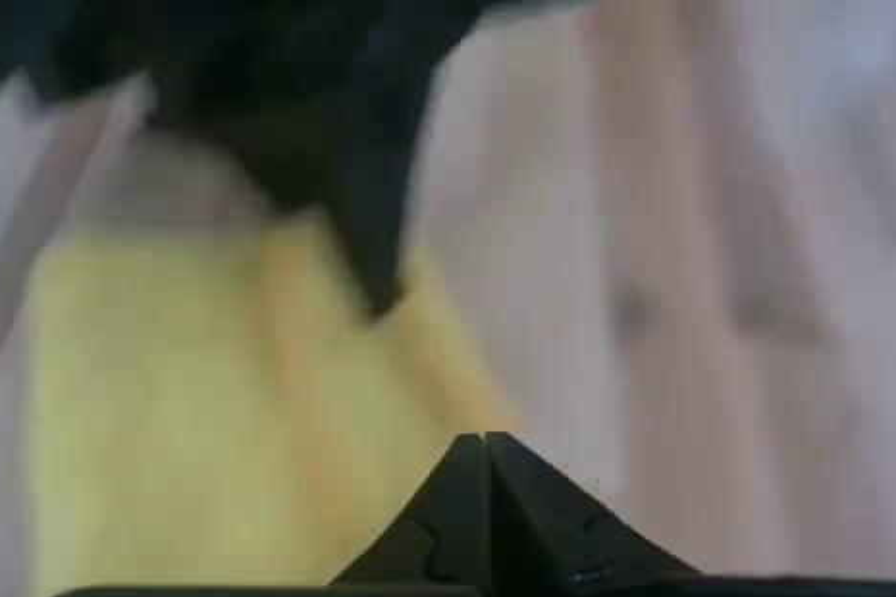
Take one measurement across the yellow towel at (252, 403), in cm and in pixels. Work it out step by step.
True span ≈ 12.6 cm
Opposite edges: (29, 416), (493, 391)
Span in the image = √((493 − 29)² + (416 − 391)²) = 465 px
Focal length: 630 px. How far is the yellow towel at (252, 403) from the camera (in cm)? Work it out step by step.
Distance from the camera = focal length × true span / span in the image = 630 × 12.6 / 465 = 17.1 cm
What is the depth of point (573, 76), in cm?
25.9
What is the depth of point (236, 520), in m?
0.16
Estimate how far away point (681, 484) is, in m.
0.18
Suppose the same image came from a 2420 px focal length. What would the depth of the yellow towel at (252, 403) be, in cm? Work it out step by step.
Distance from the camera = focal length × true span / span in the image = 2420 × 12.6 / 465 = 65.6 cm
